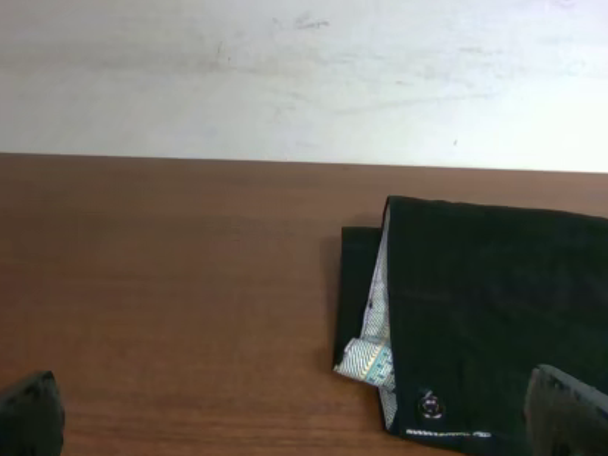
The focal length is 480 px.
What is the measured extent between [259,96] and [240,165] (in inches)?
3.58

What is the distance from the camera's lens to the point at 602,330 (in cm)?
33.8

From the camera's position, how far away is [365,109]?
595 mm

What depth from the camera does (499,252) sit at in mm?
404

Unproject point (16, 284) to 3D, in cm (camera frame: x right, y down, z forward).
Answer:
(-24.4, 4.8, 40.1)

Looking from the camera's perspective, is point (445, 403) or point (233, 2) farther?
point (233, 2)

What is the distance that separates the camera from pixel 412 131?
60.6cm

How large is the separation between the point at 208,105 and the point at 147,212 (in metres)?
0.17

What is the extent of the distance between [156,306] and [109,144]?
0.35 metres

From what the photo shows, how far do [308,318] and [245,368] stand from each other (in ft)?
0.22

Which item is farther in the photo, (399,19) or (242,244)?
(399,19)

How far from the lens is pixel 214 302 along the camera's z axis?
0.39 metres

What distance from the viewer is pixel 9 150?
2.161 ft

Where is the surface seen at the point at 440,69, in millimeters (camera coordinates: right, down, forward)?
(162, -187, 565)

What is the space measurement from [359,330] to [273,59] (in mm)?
365

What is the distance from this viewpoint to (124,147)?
645 millimetres

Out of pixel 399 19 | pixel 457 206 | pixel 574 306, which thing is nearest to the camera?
pixel 574 306

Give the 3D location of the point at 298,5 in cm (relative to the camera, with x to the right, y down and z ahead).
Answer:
(-0.7, -25.3, 53.9)

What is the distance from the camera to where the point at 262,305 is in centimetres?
38.4

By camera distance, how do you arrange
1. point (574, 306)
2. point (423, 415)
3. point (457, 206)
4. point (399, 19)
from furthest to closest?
point (399, 19), point (457, 206), point (574, 306), point (423, 415)

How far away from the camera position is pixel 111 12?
55.7 cm

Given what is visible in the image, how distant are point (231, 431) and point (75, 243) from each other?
27.2 centimetres

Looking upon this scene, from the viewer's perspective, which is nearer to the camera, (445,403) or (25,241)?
(445,403)
